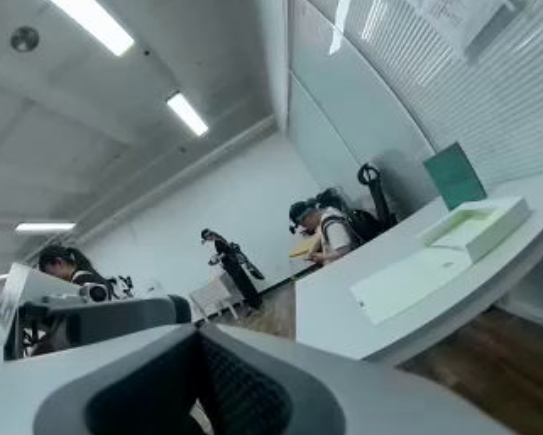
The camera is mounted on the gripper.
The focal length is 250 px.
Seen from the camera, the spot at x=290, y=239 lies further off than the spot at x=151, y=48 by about two hundred thirty-three centimetres.
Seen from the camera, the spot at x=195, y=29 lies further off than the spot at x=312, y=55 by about eighty-nine centimetres.
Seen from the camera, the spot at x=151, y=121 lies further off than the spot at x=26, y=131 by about one hundred sixty centimetres.
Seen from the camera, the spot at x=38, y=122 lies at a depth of two hundred forty-six centimetres.
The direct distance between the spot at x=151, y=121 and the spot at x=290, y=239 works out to three hundred forty centimetres.
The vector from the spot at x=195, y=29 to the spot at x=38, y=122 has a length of two hundred fifty-eight centimetres.
